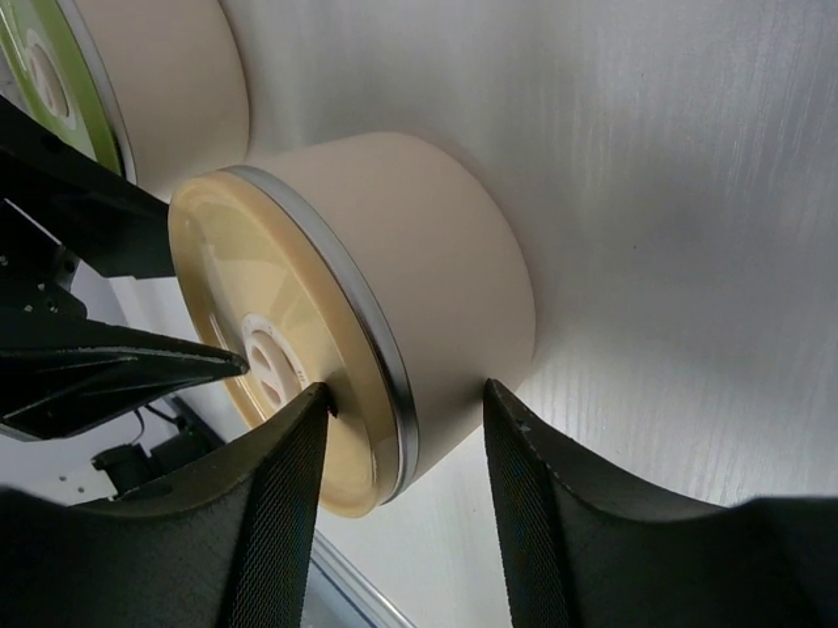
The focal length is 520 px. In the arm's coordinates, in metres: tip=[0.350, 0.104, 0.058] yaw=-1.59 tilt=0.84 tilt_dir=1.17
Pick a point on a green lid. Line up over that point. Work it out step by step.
Green lid: at (62, 110)
Going straight down, the gripper lands at: (406, 387)
Gap right in the image: about -0.204 m
Gap up in the image: about 0.048 m
Image right, in the arm's axes = (cos(yaw), sin(yaw)) = (cos(-1.59), sin(-1.59)) = (-0.019, -1.000)
Image up, in the arm's axes = (-sin(yaw), cos(yaw)) = (1.000, -0.019)
Move = gap right * image right + gap up * image up = -0.204 * (-0.019, -1.000) + 0.048 * (1.000, -0.019) = (0.052, 0.203) m
Target = tip + move = (0.350, 0.104) + (0.052, 0.203) = (0.402, 0.307) m
Distance to move = sqrt(0.052^2 + 0.203^2) = 0.210 m
Lined up before moving (within 0.02 m)? 0.210 >= 0.02, so no
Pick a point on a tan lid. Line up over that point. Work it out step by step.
Tan lid: at (263, 295)
Going straight down, the gripper lands at: (406, 387)
Gap right in the image: about -0.037 m
Gap up in the image: about 0.023 m
Image right, in the arm's axes = (cos(yaw), sin(yaw)) = (cos(-1.59), sin(-1.59)) = (-0.019, -1.000)
Image up, in the arm's axes = (-sin(yaw), cos(yaw)) = (1.000, -0.019)
Move = gap right * image right + gap up * image up = -0.037 * (-0.019, -1.000) + 0.023 * (1.000, -0.019) = (0.024, 0.037) m
Target = tip + move = (0.350, 0.104) + (0.024, 0.037) = (0.374, 0.141) m
Distance to move = sqrt(0.024^2 + 0.037^2) = 0.044 m
Lined up before moving (within 0.02 m)? 0.044 >= 0.02, so no
